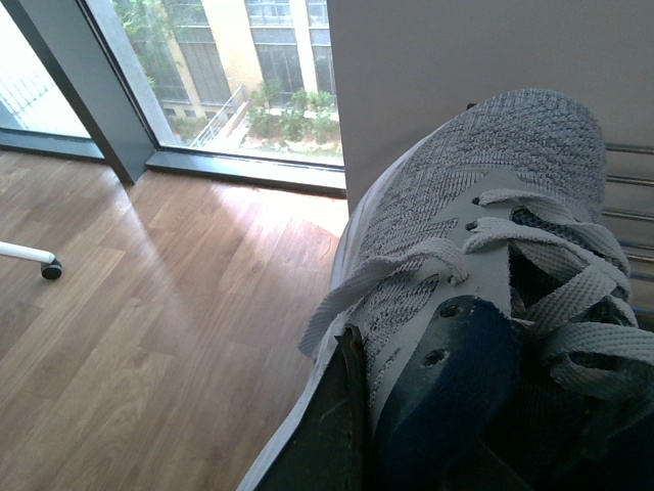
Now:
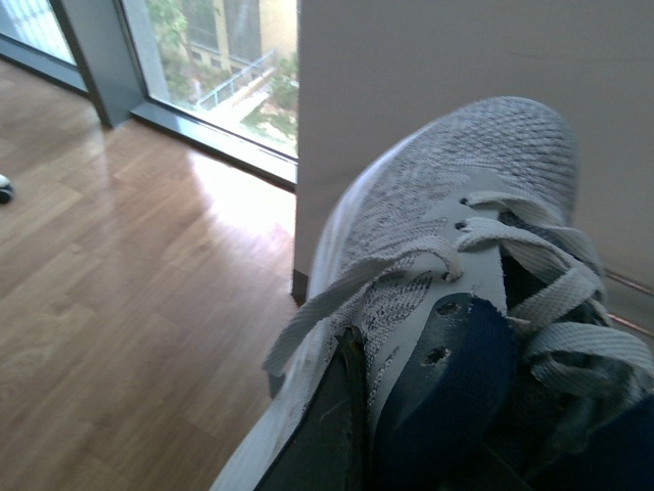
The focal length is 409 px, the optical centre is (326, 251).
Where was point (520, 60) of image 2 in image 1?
out of view
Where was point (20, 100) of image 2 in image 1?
[42, 185]
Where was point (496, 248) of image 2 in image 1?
on the gripper
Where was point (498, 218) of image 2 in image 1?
on the gripper
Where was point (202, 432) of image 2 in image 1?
hidden
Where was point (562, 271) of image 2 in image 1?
on the gripper
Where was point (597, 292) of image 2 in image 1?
on the gripper
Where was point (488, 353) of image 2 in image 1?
on the gripper
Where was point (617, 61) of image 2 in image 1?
out of view
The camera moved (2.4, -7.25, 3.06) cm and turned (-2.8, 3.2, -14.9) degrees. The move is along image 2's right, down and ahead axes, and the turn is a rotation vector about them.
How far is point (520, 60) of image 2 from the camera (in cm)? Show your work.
In image 1: out of view, so can't triangulate
Estimated depth ~ 39.0 cm
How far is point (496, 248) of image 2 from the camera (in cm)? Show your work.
In image 1: it moves with the camera, so can't triangulate
Estimated depth ~ 9.2 cm
